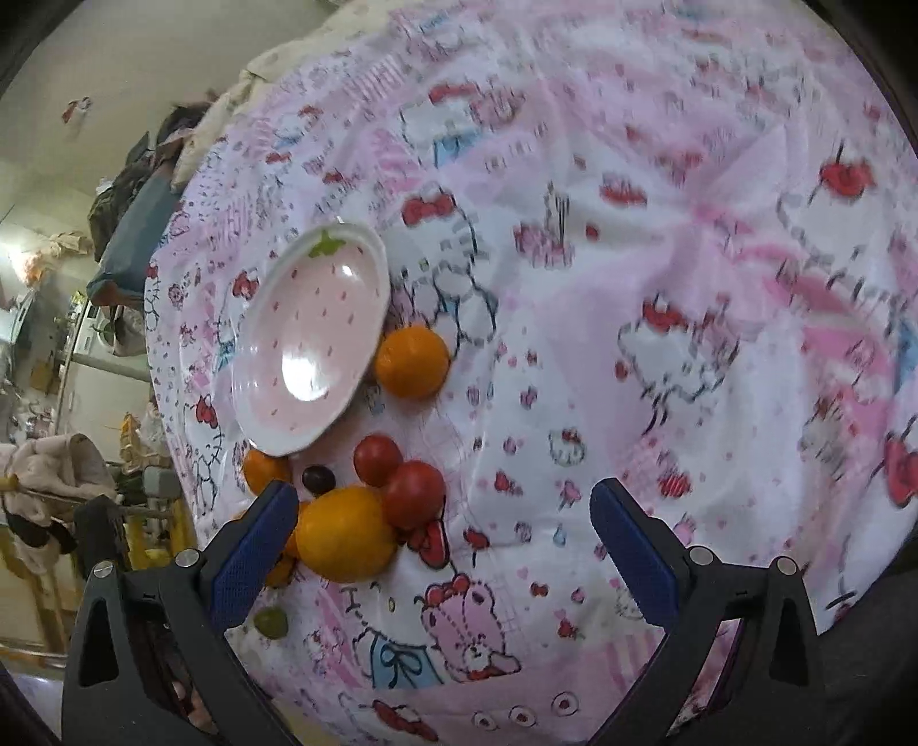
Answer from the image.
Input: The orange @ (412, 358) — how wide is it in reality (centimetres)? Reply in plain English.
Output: The true width of the orange @ (412, 358) is 4.2 cm.
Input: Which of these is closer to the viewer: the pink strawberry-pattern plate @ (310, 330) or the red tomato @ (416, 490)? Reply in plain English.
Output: Between the pink strawberry-pattern plate @ (310, 330) and the red tomato @ (416, 490), the one closer to the camera is the red tomato.
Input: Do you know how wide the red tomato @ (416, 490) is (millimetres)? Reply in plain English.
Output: Edge to edge, the red tomato @ (416, 490) spans 32 mm.
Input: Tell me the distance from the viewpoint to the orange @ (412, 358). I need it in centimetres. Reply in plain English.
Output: The distance between the lens and the orange @ (412, 358) is 18.8 cm.
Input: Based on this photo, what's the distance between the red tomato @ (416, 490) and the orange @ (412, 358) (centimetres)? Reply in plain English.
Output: distance from the red tomato @ (416, 490) to the orange @ (412, 358) is roughly 6.9 cm
